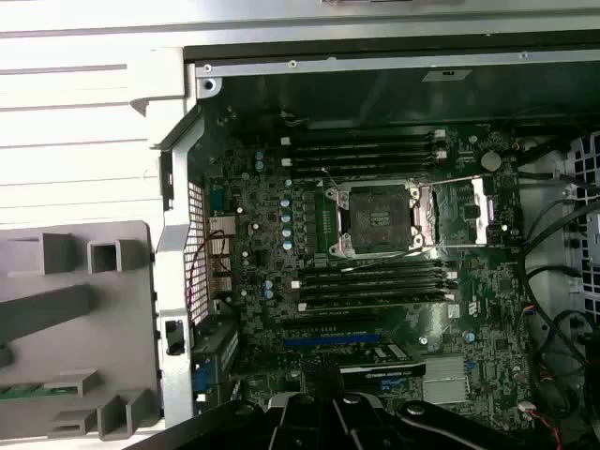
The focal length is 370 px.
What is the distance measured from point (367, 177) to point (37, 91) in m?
0.352

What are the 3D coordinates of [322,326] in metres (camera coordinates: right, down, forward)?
(0.024, 0.094, 0.359)

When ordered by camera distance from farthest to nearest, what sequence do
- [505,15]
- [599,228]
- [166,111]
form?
[505,15] → [599,228] → [166,111]

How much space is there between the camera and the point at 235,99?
0.868ft

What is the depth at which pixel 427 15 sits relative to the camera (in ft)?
1.295

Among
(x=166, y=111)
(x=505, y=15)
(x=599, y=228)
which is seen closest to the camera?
(x=166, y=111)

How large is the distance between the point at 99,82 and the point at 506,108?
399 mm

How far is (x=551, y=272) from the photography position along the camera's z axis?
1.248ft

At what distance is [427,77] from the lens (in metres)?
0.241

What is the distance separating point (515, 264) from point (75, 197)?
450mm

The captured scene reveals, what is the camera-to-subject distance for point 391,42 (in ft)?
0.707

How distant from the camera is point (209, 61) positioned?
21.5 centimetres

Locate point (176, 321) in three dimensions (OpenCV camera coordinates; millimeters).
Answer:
(-69, 52, 210)

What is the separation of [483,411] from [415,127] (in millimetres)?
286

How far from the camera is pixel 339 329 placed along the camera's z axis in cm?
36.0

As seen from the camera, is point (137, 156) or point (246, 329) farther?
point (137, 156)

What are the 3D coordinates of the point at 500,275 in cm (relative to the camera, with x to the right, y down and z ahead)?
(20.0, 4.6, 36.6)

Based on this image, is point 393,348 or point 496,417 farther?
point 496,417

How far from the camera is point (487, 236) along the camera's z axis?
12.38 inches

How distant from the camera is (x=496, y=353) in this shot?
0.364m

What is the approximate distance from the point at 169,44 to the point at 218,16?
0.060 meters

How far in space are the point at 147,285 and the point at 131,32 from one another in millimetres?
265

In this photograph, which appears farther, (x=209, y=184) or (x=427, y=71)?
(x=209, y=184)
